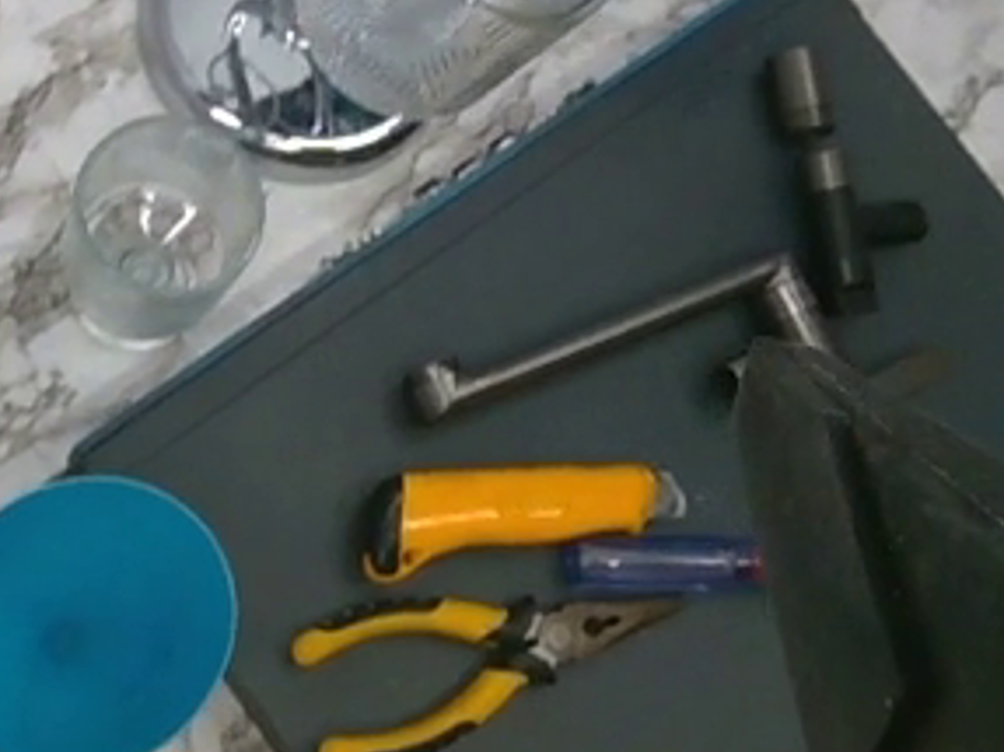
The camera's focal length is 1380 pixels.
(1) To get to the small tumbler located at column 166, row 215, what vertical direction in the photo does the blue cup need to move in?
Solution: up
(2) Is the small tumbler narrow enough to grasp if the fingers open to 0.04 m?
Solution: no
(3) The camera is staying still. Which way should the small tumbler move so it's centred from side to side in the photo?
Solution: right
